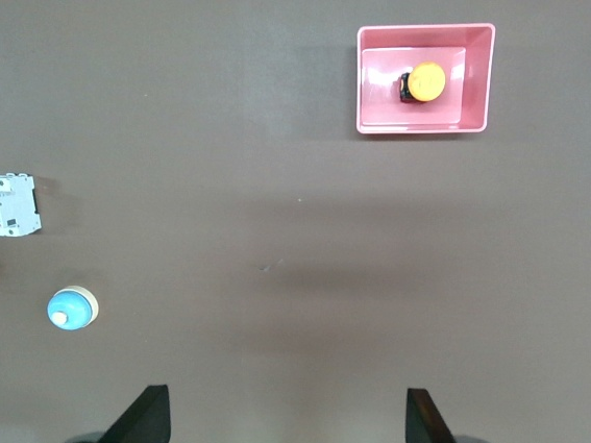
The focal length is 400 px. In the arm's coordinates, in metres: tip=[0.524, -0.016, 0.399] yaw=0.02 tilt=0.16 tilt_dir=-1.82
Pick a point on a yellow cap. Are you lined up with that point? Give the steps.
Yellow cap: pixel (427, 75)
Spot straight below the gripper: (319, 217)
Offset right in the image ≈ 0.117 m
Offset up in the image ≈ 0.167 m
Image right, in the arm's axes = (cos(yaw), sin(yaw)) = (cos(0.02), sin(0.02)) = (1.000, 0.020)
Image up, in the arm's axes = (-sin(yaw), cos(yaw)) = (-0.020, 1.000)
Move = offset right × image right + offset up × image up = 0.117 × (1.000, 0.020) + 0.167 × (-0.020, 1.000) = (0.114, 0.169) m
New position = tip + move = (0.524, -0.016) + (0.114, 0.169) = (0.638, 0.153) m
Distance to move = √(0.114² + 0.169²) = 0.204 m
Lined up (within 0.02 m)? 0.204 ≥ 0.02, so no
